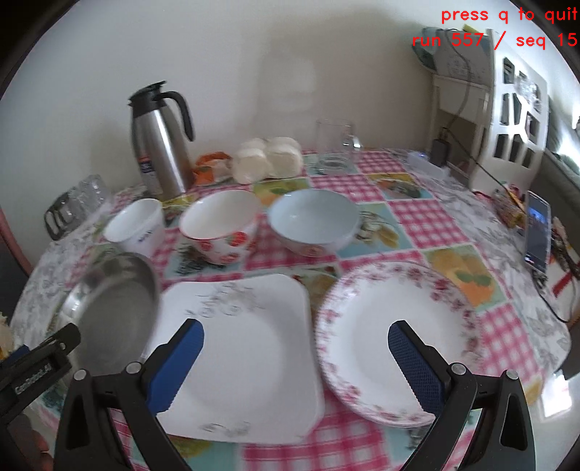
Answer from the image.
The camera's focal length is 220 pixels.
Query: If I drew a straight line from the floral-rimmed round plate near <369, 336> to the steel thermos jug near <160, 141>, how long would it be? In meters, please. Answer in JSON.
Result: {"result_m": 0.511}
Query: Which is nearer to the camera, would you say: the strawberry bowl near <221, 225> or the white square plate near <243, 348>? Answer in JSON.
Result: {"result": "white square plate"}
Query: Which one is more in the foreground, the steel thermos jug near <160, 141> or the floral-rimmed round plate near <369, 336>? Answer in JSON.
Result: {"result": "floral-rimmed round plate"}
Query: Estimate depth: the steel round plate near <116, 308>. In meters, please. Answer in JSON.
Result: {"result_m": 0.242}
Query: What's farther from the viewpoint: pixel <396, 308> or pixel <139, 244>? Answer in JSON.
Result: {"result": "pixel <139, 244>"}
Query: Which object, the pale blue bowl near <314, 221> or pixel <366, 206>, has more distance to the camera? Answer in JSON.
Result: {"result": "pixel <366, 206>"}
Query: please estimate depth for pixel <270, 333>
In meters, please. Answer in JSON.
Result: {"result_m": 0.215}
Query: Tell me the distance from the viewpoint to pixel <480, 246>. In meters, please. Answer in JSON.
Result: {"result_m": 0.284}
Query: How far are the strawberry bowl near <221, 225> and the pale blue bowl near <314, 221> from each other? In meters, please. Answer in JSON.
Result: {"result_m": 0.143}
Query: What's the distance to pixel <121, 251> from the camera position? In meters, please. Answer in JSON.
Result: {"result_m": 0.279}
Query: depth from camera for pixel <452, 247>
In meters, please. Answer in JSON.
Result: {"result_m": 0.285}
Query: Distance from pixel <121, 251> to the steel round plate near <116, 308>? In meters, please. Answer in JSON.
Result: {"result_m": 0.094}
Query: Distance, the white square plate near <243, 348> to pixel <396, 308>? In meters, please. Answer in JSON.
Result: {"result_m": 0.168}
